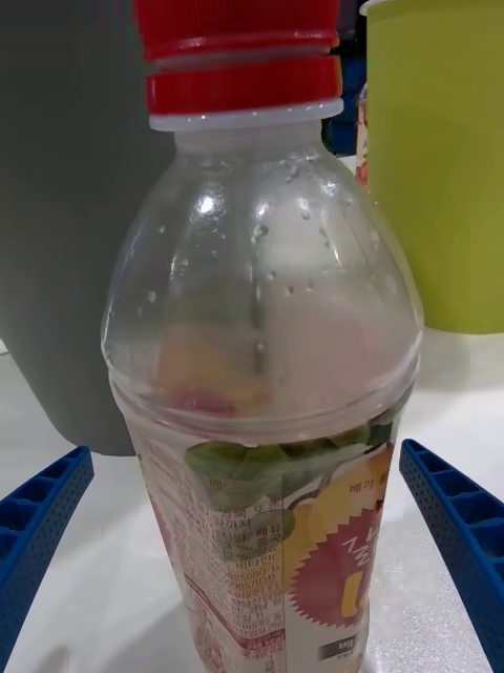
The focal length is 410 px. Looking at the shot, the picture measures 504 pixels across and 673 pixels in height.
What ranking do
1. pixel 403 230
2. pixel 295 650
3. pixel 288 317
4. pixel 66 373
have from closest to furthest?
1. pixel 288 317
2. pixel 295 650
3. pixel 66 373
4. pixel 403 230

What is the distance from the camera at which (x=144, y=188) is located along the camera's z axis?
162 millimetres

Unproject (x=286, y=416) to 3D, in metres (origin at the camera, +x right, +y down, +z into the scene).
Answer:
(0.006, 0.013, 0.067)

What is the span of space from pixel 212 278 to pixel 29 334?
0.173 meters

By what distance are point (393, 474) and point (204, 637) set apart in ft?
0.436

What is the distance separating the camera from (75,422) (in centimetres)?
24.6

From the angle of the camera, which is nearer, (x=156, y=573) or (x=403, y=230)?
(x=156, y=573)

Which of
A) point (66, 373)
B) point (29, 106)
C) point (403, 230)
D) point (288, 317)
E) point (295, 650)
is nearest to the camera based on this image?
point (288, 317)

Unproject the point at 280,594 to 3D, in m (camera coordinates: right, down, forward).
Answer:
(0.007, 0.060, 0.096)

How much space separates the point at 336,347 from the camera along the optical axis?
6.6cm

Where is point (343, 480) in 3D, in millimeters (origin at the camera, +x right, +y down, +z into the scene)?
(18, 27, 78)

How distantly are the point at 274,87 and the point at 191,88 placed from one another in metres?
0.013

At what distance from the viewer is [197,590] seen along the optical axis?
11.7cm

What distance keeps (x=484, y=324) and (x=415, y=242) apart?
0.089 m

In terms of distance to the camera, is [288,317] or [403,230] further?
[403,230]

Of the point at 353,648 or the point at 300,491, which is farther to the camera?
the point at 353,648

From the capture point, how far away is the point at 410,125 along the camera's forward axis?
28.2cm

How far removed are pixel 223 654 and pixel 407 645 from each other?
80 mm

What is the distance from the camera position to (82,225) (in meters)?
0.164

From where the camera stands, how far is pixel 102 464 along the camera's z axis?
0.251 meters

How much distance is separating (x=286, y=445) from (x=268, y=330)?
20 millimetres

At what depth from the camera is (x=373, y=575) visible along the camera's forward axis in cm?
18.3

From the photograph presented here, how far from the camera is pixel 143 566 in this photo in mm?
194
